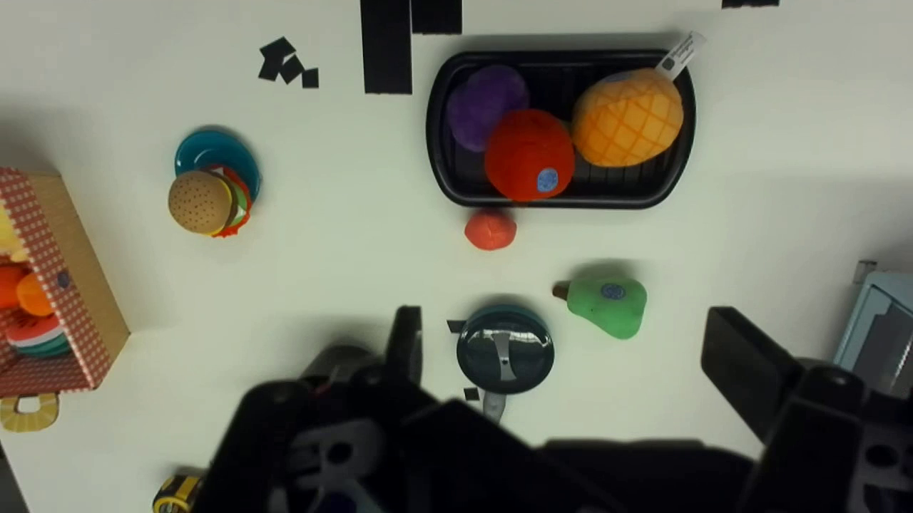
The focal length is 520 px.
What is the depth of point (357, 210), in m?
0.592
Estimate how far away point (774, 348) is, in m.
0.129
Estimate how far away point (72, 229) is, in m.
0.623
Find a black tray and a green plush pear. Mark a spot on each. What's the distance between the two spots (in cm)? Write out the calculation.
Black tray: at (559, 73), depth ≈ 50.7 cm
Green plush pear: at (607, 300), depth ≈ 54.0 cm
Gap across the image ≈ 22.9 cm
Depth gap = 54.0 − 50.7 = 3.3 cm
Distance = √(gap across the image² + depth gap²) = √(22.9² + 3.3²) = 23.1 cm
